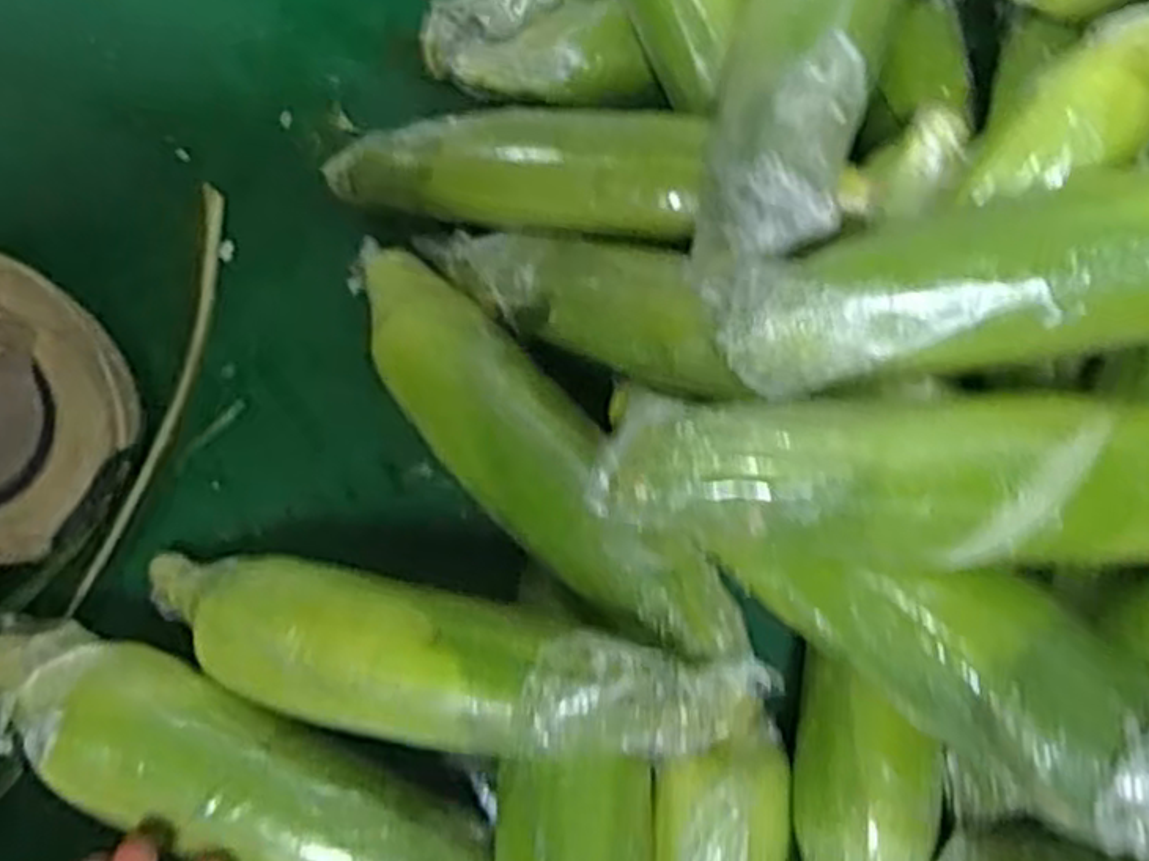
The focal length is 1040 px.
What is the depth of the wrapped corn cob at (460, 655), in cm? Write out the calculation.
Opposite edges: (148, 587), (768, 723)
True span ~ 23.1 cm
Apparent span = sqrt((768 - 148)**2 + (723 - 587)**2) = 635 px
Depth = focal length * true span / apparent span = 1040 * 23.1 / 635 = 37.8 cm
